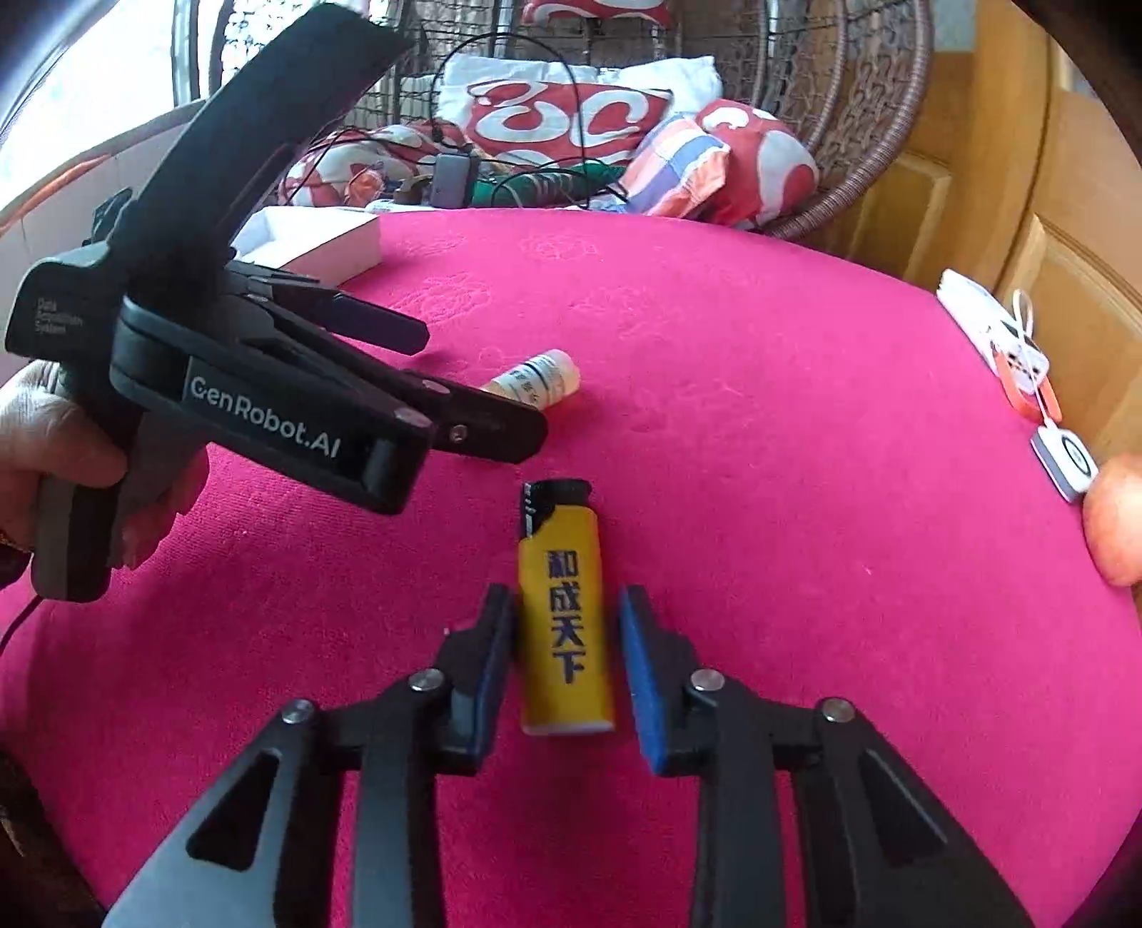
Looking at the picture, what's the actual width of the yellow lighter located at (561, 562)? I need it in millimeters. Tell me briefly. About 22 mm, judging by the image.
What is the distance between the yellow lighter located at (561, 562) and the glue tube located at (544, 378), measured point to point? I need it in millimeters. Tell me briefly. Best guess: 80 mm.
Depth-wise, the yellow lighter located at (561, 562) or the glue tube located at (544, 378): which comes first? Tell me briefly. The yellow lighter.
